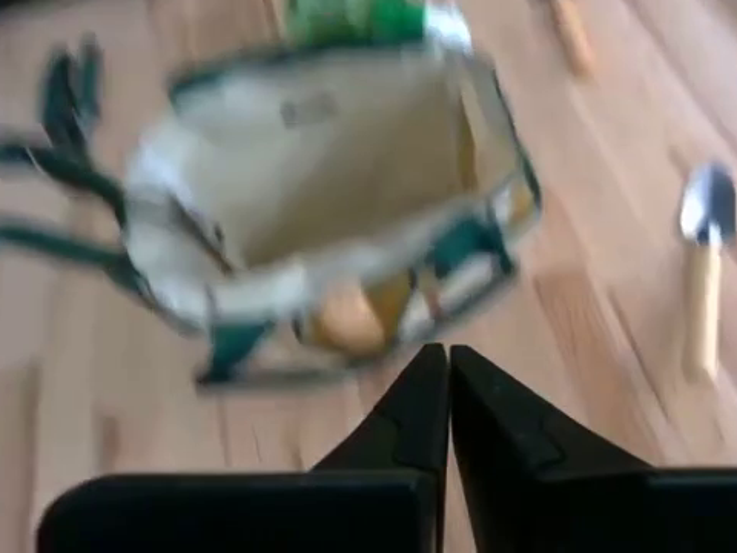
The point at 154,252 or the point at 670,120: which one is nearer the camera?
The point at 154,252.
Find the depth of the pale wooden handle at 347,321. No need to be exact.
221 mm.
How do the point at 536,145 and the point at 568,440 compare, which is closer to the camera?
The point at 568,440.
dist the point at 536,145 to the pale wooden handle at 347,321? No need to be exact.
251 mm.
